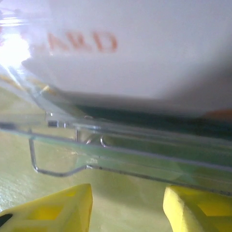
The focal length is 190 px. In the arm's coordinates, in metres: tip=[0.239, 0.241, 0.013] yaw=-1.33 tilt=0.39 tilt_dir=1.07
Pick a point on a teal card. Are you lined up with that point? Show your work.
Teal card: pixel (131, 115)
Spot straight below the gripper: (132, 187)
Offset right in the image ≈ 0.000 m
Offset up in the image ≈ 0.037 m
Image right, in the arm's axes = (cos(yaw), sin(yaw)) = (cos(-1.33), sin(-1.33)) = (0.238, -0.971)
Image up, in the arm's axes = (-sin(yaw), cos(yaw)) = (0.971, 0.238)
Move = offset right × image right + offset up × image up = 0.000 × (0.238, -0.971) + 0.037 × (0.971, 0.238) = (0.036, 0.009) m
Target = tip + move = (0.239, 0.241) + (0.036, 0.009) = (0.275, 0.250) m
Distance to move = √(0.036² + 0.009²) = 0.037 m
Lined up (within 0.02 m)? 0.037 ≥ 0.02, so no
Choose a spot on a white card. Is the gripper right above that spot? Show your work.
White card: pixel (165, 63)
Spot straight below the gripper: (132, 187)
Offset right in the image ≈ 0.016 m
Offset up in the image ≈ 0.059 m
Image right, in the arm's axes = (cos(yaw), sin(yaw)) = (cos(-1.33), sin(-1.33)) = (0.238, -0.971)
Image up, in the arm's axes = (-sin(yaw), cos(yaw)) = (0.971, 0.238)
Move = offset right × image right + offset up × image up = 0.016 × (0.238, -0.971) + 0.059 × (0.971, 0.238) = (0.061, -0.001) m
Target = tip + move = (0.239, 0.241) + (0.061, -0.001) = (0.300, 0.240) m
Distance to move = √(0.061² + (-0.001)²) = 0.061 m
Lined up (within 0.02 m)? 0.061 ≥ 0.02, so no
